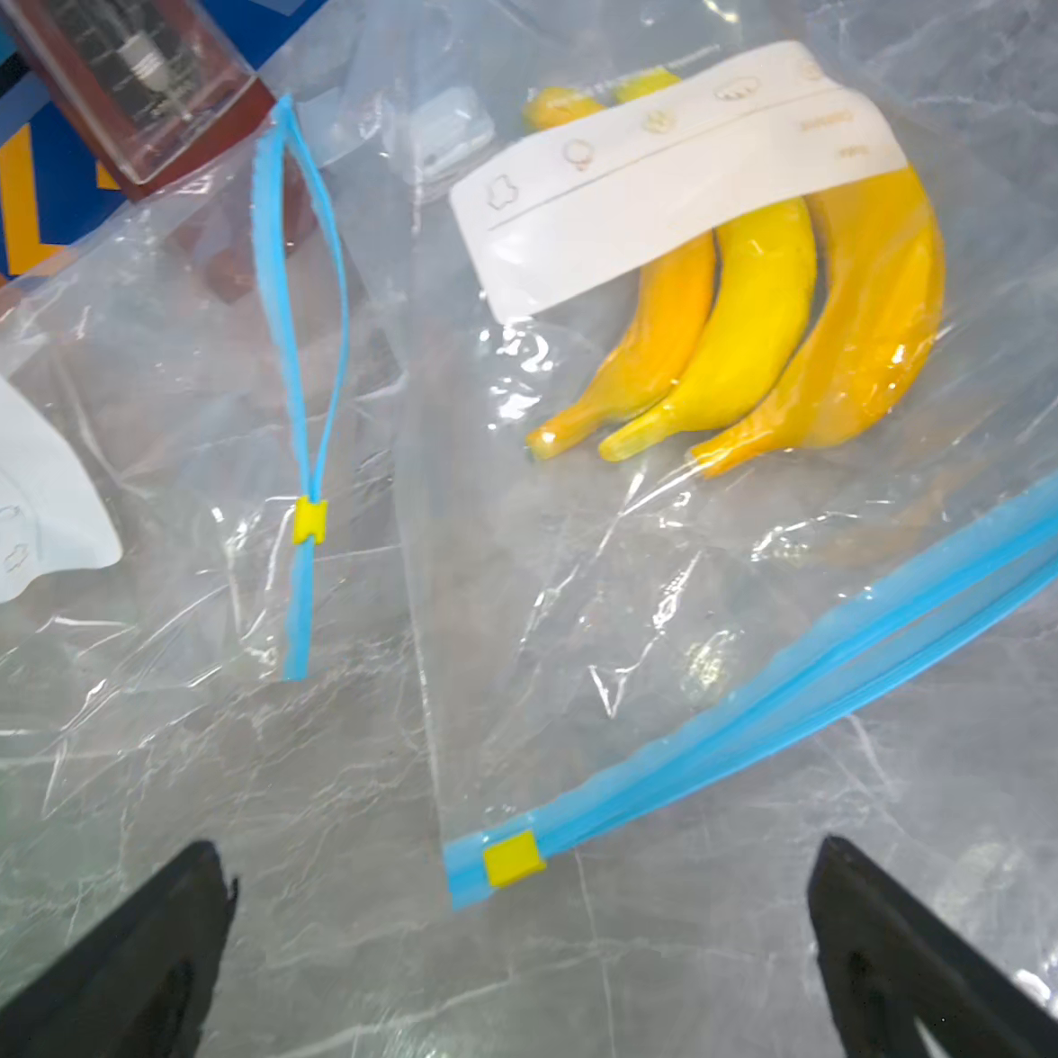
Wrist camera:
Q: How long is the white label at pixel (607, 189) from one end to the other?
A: 13.8 cm, roughly.
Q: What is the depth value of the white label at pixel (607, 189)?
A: Around 18.7 cm.
